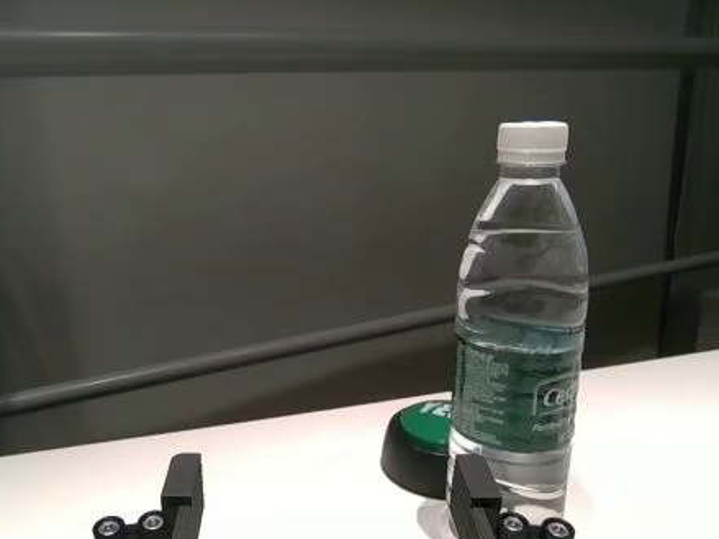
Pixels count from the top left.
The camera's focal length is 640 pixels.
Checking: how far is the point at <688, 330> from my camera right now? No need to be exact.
145 cm
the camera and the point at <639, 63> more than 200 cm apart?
No
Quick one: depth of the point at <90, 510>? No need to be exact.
38 cm
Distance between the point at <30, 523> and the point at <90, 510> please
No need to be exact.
4 cm
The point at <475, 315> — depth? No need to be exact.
32 cm
